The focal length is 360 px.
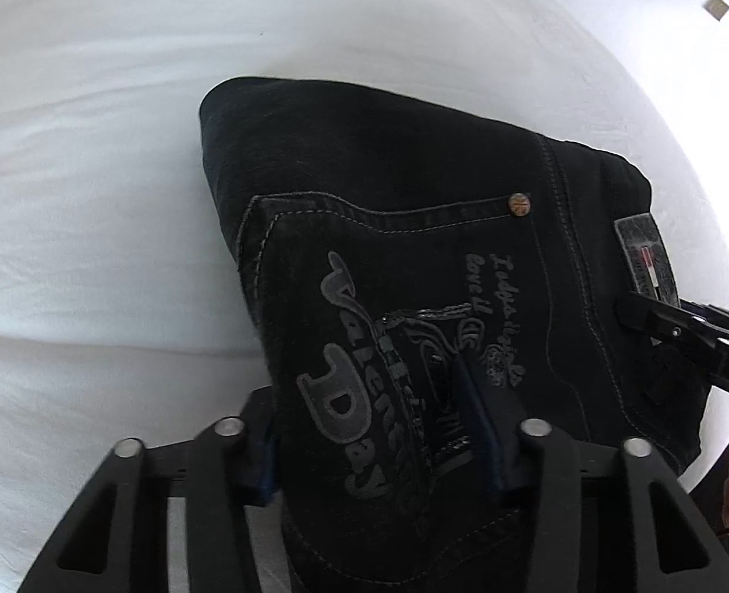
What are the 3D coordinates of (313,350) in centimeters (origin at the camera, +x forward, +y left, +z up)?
(9.2, 1.3, -1.4)

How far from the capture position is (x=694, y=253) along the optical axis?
0.31 meters

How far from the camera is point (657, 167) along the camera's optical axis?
351mm

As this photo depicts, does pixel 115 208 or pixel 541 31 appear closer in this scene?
pixel 115 208

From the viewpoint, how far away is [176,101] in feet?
0.67

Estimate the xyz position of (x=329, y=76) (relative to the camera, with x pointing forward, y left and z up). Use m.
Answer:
(0.245, 0.030, 0.173)

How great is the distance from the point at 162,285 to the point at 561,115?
1.332 ft

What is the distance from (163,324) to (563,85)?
496 mm

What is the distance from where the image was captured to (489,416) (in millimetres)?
81

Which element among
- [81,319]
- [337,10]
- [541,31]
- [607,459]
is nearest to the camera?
[607,459]

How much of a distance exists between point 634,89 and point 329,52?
61.2cm

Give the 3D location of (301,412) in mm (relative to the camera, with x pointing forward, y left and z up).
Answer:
(87, 16, -29)

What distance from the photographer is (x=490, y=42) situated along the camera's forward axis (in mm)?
344

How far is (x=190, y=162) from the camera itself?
0.19 m

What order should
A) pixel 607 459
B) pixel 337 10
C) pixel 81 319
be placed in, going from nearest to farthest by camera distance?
pixel 607 459, pixel 81 319, pixel 337 10

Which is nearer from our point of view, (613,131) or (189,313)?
(189,313)

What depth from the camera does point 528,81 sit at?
327mm

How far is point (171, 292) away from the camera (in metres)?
0.16

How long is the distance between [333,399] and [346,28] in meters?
0.34

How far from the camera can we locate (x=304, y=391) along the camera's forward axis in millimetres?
89

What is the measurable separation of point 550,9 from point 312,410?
88.0 centimetres

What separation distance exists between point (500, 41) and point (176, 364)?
1.616 feet

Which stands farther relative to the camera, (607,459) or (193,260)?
(193,260)
